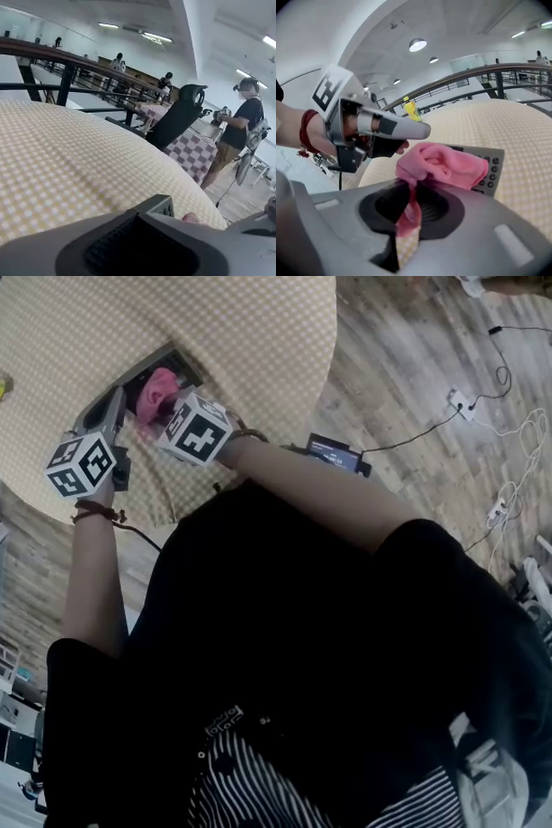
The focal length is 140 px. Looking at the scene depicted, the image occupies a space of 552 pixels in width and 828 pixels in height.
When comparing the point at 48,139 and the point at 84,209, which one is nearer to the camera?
the point at 84,209

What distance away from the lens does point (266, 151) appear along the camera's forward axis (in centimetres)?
540.4

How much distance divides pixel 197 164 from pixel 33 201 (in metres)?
1.567

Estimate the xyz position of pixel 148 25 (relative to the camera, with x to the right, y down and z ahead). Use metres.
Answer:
(0.441, -4.981, 5.375)

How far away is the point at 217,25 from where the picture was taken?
3520mm

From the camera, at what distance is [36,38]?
5.232 meters

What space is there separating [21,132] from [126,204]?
369 millimetres

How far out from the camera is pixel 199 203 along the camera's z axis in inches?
16.90

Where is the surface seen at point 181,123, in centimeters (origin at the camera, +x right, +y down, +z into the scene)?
(29.8, -10.1, 94.5)

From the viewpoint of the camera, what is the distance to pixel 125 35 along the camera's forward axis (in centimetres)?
668.2

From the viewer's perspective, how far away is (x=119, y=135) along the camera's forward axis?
61.6 centimetres

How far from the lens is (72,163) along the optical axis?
1.136 feet

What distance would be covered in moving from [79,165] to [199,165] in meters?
1.446

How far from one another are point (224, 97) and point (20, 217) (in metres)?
7.565

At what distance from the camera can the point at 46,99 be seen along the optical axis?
5.090 meters

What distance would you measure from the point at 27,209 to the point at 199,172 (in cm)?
160.9

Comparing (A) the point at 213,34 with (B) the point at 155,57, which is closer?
(A) the point at 213,34

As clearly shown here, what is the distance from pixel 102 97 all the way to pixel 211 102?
200.68 inches

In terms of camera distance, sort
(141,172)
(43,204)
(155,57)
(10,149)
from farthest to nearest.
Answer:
(155,57)
(141,172)
(10,149)
(43,204)

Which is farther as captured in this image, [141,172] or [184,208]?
[141,172]

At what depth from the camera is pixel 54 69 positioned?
5277 mm

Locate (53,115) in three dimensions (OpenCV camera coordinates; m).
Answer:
(-0.345, -0.096, 0.525)

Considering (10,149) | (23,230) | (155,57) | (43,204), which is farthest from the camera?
(155,57)
